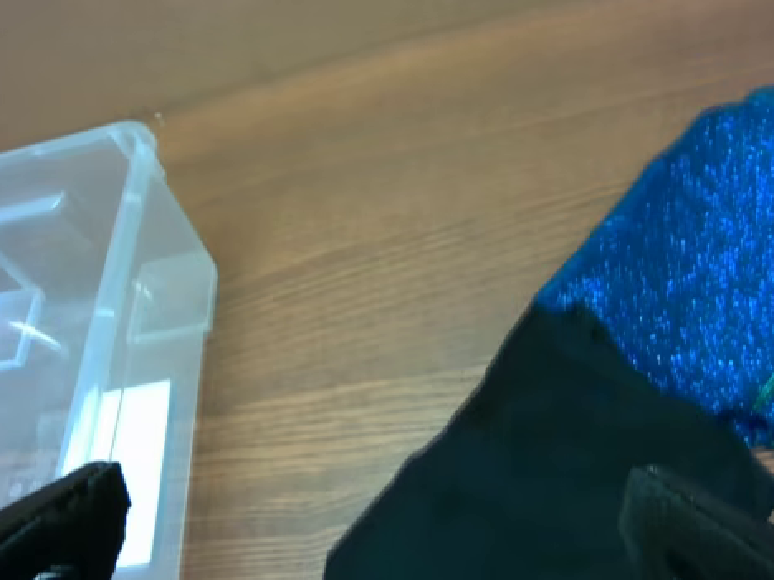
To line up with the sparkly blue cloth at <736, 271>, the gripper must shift right.
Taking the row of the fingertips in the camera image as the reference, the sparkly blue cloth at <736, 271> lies above it.
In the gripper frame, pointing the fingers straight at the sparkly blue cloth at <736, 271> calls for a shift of 20.7 centimeters right and 4.3 centimeters down.
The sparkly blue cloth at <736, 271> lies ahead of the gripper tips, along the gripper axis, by 21.3 centimeters.
